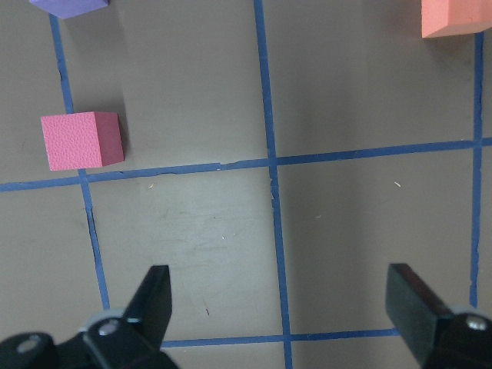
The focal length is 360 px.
* **the pinkish red block at pixel (81, 140) forward offset from fingertips along the approach axis (m):** 0.230
* **pre-approach end effector alignment for the pinkish red block at pixel (81, 140) (m):** left: 0.199; up: 0.037
* **the orange block at pixel (444, 17) relative offset (hand frame) (m):** right: 0.170; up: 0.157; forward: 0.228
